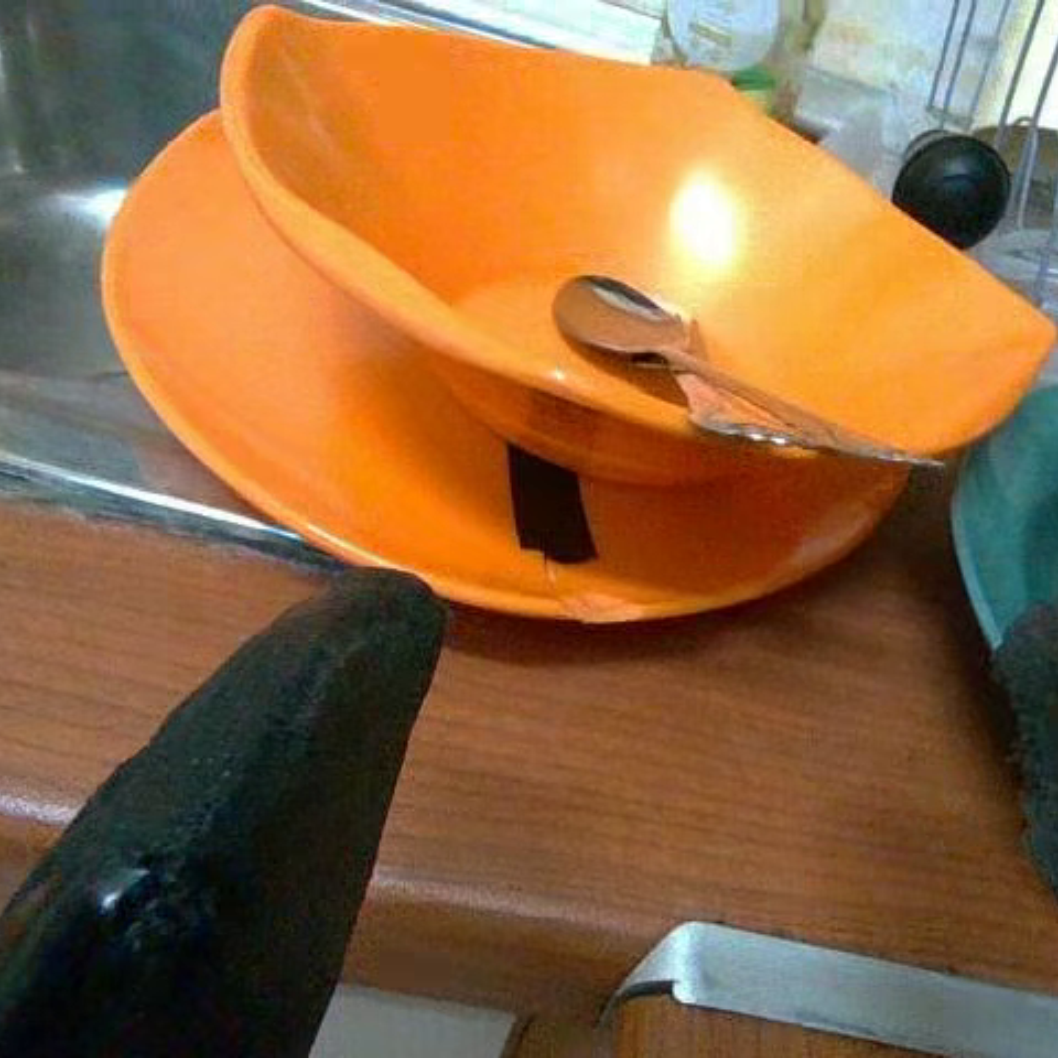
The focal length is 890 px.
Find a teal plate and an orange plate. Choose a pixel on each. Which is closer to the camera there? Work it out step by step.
Teal plate: pixel (1030, 494), depth: about 22.5 cm
Orange plate: pixel (305, 402), depth: about 19.6 cm
Comparison: 19.6 < 22.5
Closer: orange plate
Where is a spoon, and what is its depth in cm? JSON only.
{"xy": [605, 314], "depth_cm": 24.9}
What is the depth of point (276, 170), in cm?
17.2
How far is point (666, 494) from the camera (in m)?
0.212
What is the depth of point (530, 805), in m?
0.153
